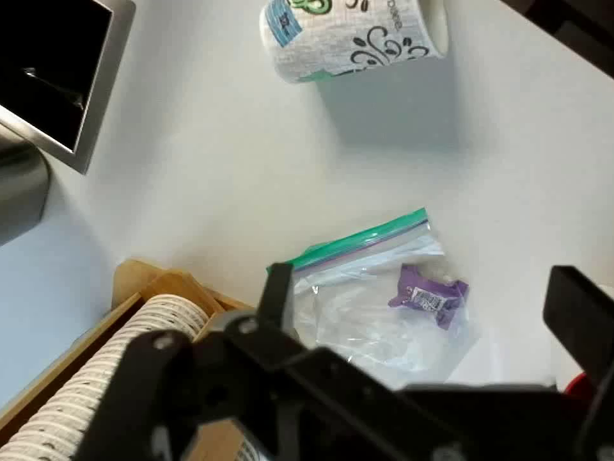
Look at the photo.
Query: Please determine whether the point at (18, 153) is closer to the camera than the point at (552, 285).
Result: no
Query: For this image, is the point at (249, 287) less than 38 cm away from the camera?
Result: no
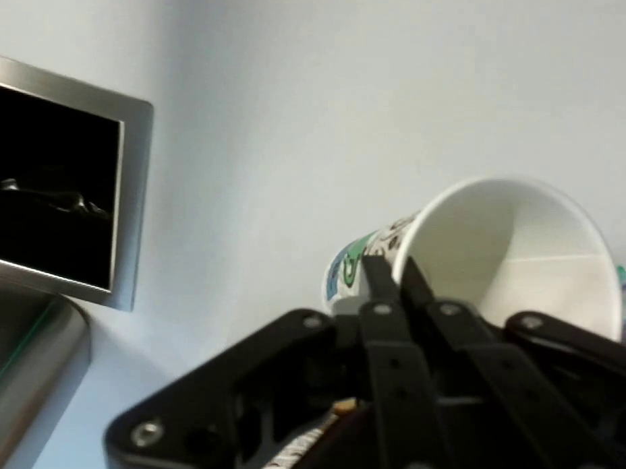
Query: Please determine whether the point at (569, 445) is closer to the camera than the point at (4, 384).
Result: yes
Query: For this image, is the point at (495, 69) less than 40 cm away from the camera?
Result: yes
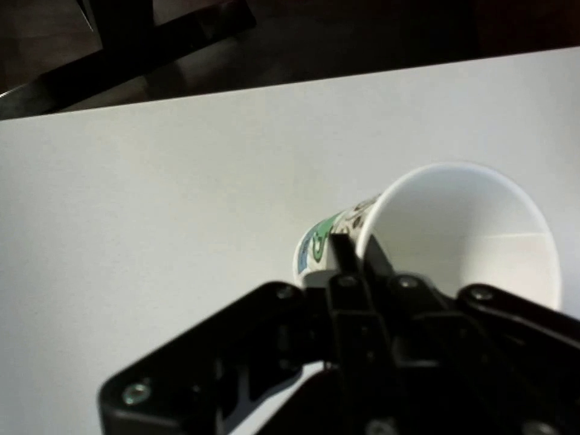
Query: Please determine whether the point at (225, 236) is closer to the camera than the point at (423, 48).
Result: yes
Query: For this image, is the point at (466, 205) less than 34 cm away from the camera?
Result: yes
